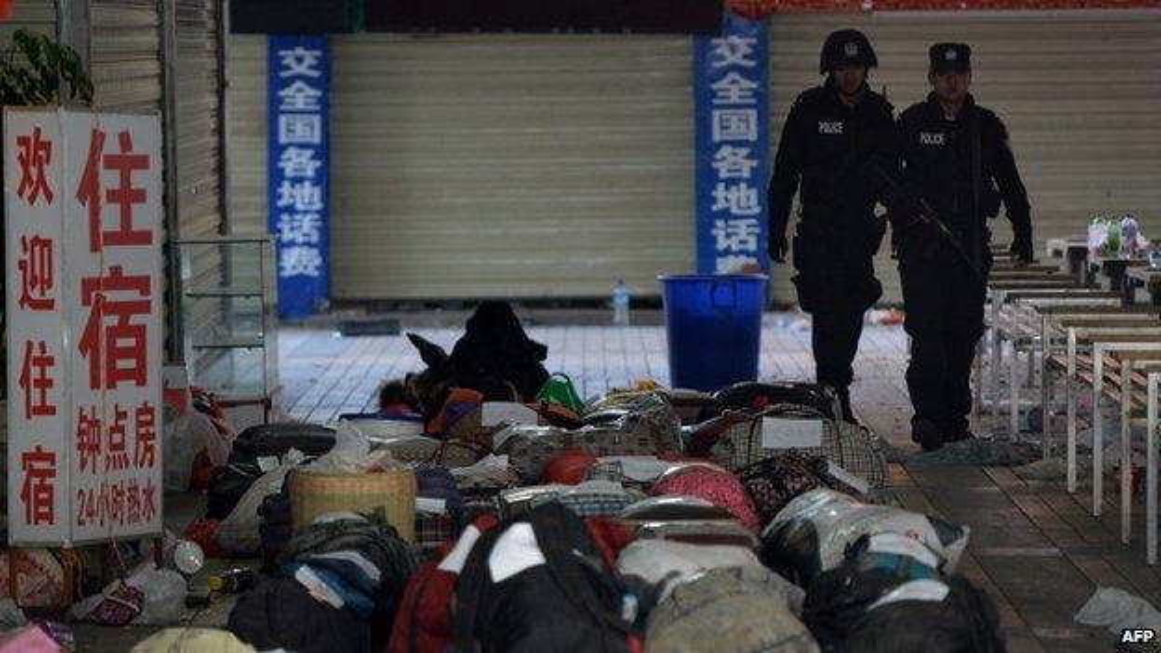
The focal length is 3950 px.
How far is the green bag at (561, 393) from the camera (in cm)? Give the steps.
Edges: (538, 393), (585, 407)
Physical size ≈ 26.0 cm
Apparent size = √((585 − 538)² + (407 − 393)²) = 49 px
Distance from the camera = focal length × physical size ÷ apparent size = 3950 × 26.0 ÷ 49 = 2095.9 cm
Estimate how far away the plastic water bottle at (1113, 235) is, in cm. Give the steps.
Edges: (1115, 219), (1111, 256)
Physical size ≈ 23.9 cm
Apparent size = √((1115 − 1111)² + (256 − 219)²) = 37 px
Distance from the camera = focal length × physical size ÷ apparent size = 3950 × 23.9 ÷ 37 = 2551.5 cm
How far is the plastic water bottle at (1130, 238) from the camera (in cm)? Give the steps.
Edges: (1130, 215), (1131, 256)
Physical size ≈ 26.5 cm
Apparent size = √((1131 − 1130)² + (256 − 215)²) = 41 px
Distance from the camera = focal length × physical size ÷ apparent size = 3950 × 26.5 ÷ 41 = 2553.0 cm
